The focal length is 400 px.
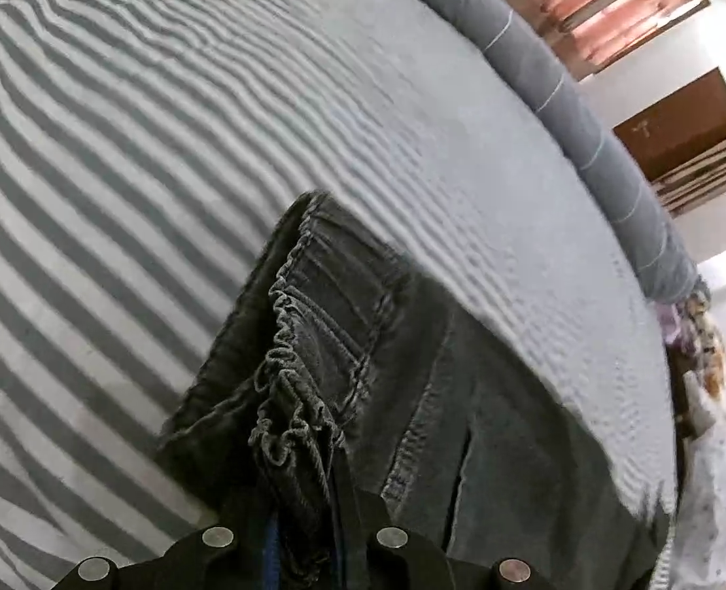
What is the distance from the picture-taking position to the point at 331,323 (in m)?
0.179

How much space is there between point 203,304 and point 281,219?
6.2 centimetres

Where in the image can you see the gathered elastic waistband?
(292, 407)

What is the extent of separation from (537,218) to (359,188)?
1.058 feet

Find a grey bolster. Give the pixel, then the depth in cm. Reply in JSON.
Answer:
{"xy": [561, 82], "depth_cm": 85.1}

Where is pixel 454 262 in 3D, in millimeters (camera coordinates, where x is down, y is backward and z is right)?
(-24, -288, 67)

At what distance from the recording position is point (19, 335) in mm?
103

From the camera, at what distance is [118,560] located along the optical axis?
0.096 meters

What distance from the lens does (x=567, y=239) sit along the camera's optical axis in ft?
1.799

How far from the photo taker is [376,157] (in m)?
0.280

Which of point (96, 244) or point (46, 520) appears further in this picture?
point (96, 244)

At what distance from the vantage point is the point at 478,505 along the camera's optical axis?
0.215 metres

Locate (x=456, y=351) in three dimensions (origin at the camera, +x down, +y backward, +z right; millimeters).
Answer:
(32, -236, 56)

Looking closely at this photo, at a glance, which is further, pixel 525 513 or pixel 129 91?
pixel 525 513

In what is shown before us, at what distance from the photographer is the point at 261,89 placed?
9.24 inches

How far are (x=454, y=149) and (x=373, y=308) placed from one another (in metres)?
0.253

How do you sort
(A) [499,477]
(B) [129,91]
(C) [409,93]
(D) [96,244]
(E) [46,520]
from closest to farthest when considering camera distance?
1. (E) [46,520]
2. (D) [96,244]
3. (B) [129,91]
4. (A) [499,477]
5. (C) [409,93]

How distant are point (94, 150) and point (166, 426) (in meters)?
0.131

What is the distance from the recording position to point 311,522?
94 mm

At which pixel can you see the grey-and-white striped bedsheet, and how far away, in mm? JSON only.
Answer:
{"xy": [5, 237], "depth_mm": 109}
